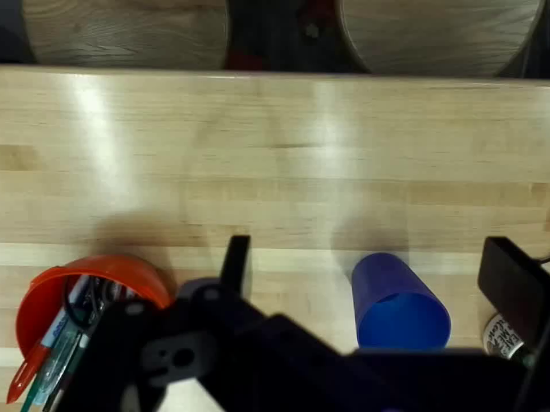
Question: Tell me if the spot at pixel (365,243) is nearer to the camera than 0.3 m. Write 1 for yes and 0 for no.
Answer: 0

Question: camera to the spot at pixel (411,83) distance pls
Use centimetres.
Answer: 39.1

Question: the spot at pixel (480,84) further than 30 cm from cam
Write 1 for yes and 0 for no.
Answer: 1

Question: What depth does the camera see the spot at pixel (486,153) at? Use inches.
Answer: 16.1

